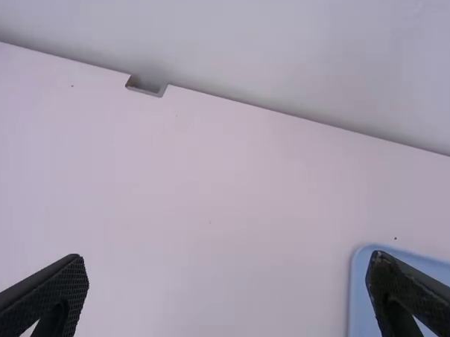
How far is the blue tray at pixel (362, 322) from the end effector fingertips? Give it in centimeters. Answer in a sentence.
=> The Euclidean distance from the gripper fingertips to the blue tray at pixel (362, 322) is 32.7 centimeters.
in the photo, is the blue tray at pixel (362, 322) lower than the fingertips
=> Yes.
